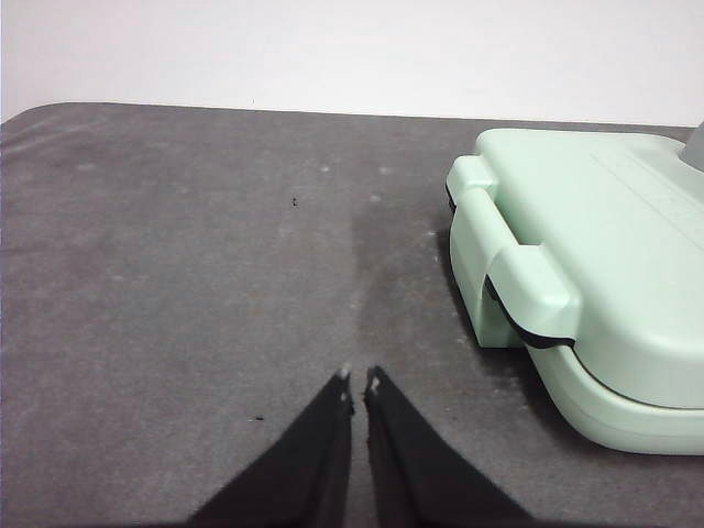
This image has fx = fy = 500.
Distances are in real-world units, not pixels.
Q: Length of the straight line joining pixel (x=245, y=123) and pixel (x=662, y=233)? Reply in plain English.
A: Straight-line distance, pixel (x=245, y=123) to pixel (x=662, y=233): 51.0 centimeters.
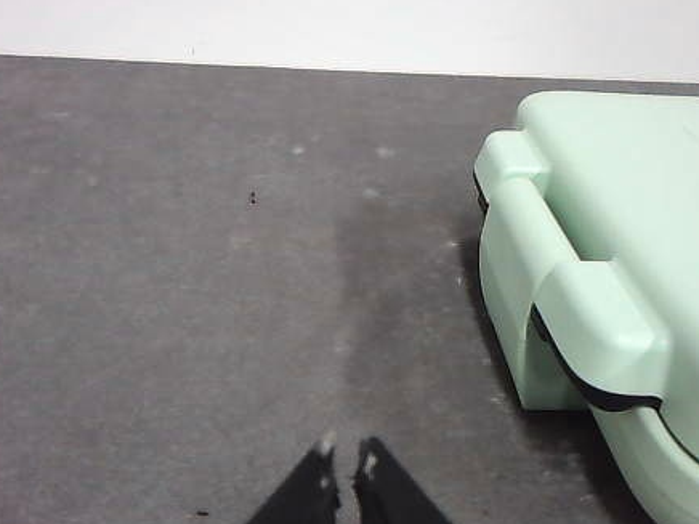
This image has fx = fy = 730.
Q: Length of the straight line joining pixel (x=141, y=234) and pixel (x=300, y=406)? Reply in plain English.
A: Straight-line distance, pixel (x=141, y=234) to pixel (x=300, y=406): 16.7 centimeters.
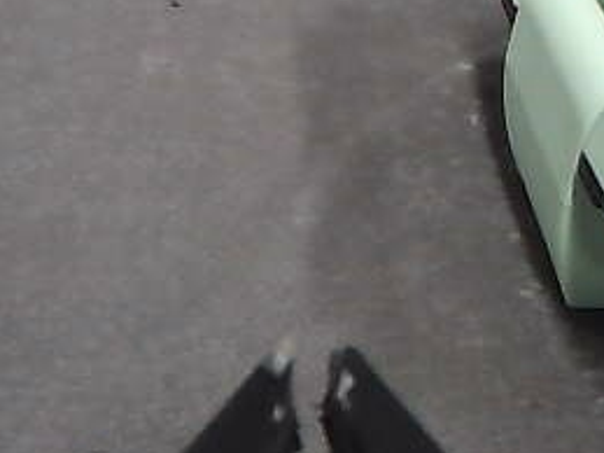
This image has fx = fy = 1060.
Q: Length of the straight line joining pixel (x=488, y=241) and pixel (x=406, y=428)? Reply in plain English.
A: Straight-line distance, pixel (x=488, y=241) to pixel (x=406, y=428): 23.7 centimeters.
